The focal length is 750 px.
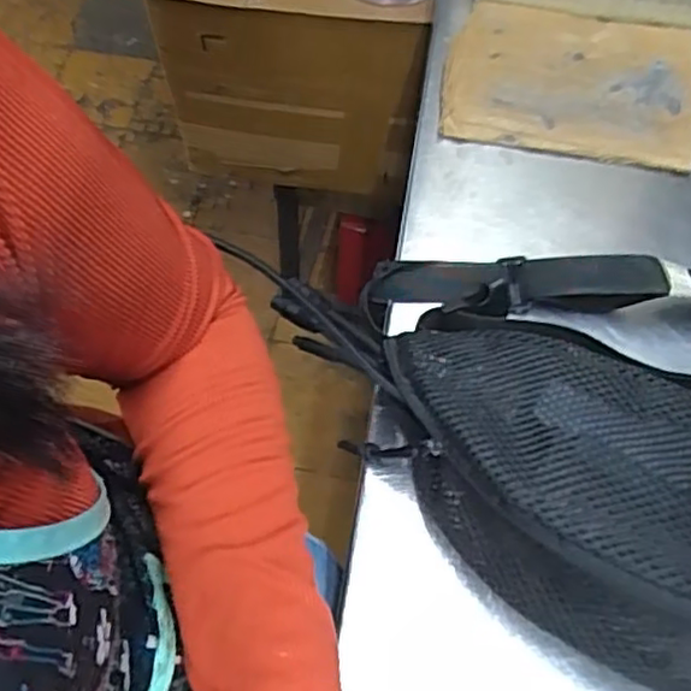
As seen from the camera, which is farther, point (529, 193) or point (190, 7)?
point (190, 7)

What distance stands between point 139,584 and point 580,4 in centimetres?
48.5

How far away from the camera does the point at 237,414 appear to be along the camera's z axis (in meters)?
0.339

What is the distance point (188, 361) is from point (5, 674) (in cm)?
17.5

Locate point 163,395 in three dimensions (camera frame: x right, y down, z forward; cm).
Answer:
(-8.4, 2.2, 34.7)

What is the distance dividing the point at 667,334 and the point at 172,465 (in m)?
0.288

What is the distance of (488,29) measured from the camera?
1.743 feet

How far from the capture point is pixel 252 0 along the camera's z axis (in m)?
0.668

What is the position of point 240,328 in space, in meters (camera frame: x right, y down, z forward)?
(-0.052, -0.009, 0.368)

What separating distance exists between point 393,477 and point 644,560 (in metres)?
0.135

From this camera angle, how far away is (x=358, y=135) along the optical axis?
0.835 m

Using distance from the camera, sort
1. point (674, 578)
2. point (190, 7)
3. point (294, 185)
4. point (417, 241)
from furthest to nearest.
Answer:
point (294, 185) > point (190, 7) > point (417, 241) > point (674, 578)

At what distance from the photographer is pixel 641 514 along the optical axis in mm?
318

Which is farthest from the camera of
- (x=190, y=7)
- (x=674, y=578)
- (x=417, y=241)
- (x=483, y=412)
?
(x=190, y=7)

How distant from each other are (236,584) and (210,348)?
104 millimetres

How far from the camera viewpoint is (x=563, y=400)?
0.356 metres

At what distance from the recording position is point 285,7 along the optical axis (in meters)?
0.662

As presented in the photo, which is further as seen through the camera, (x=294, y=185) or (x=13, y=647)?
(x=294, y=185)

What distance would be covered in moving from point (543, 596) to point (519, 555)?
2.1 centimetres

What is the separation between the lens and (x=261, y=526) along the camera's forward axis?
1.032ft

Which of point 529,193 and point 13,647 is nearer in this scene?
point 13,647

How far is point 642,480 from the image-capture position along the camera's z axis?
0.328 m

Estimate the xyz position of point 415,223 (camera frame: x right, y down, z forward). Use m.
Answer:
(0.044, -0.078, 0.476)
